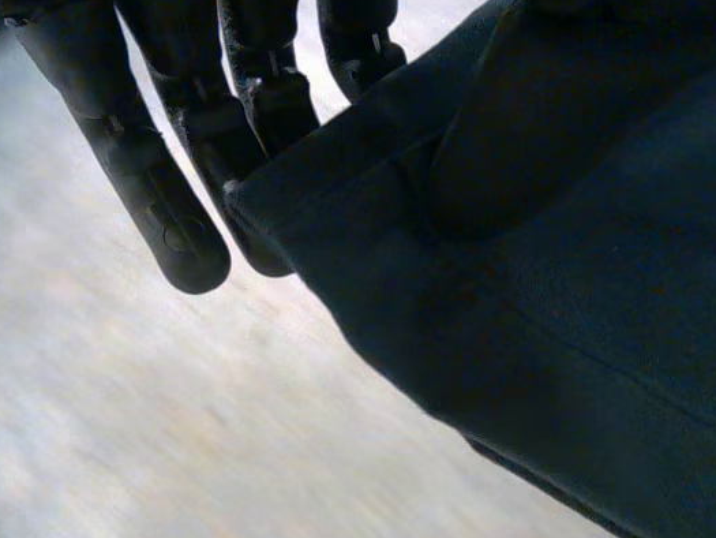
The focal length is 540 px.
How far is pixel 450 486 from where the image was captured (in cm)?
51.2

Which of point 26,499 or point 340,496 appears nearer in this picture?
point 340,496

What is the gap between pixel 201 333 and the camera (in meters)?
0.663

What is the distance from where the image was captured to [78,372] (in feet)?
2.243

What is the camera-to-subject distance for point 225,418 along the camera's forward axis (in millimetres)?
603

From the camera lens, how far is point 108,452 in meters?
0.619

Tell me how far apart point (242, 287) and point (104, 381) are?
21.5 centimetres

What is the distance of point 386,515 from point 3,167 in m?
0.882

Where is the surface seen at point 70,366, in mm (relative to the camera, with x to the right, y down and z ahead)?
(-384, 130, 690)

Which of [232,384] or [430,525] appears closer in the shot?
[430,525]

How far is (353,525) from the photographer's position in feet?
1.698

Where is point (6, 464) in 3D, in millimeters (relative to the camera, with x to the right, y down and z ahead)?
(-446, 248, 646)

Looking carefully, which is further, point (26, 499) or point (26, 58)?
point (26, 58)

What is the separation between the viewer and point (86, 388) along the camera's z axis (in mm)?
669

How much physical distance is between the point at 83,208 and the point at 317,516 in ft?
1.958

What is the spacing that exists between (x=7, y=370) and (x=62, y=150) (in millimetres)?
393

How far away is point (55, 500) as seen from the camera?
60.8 cm
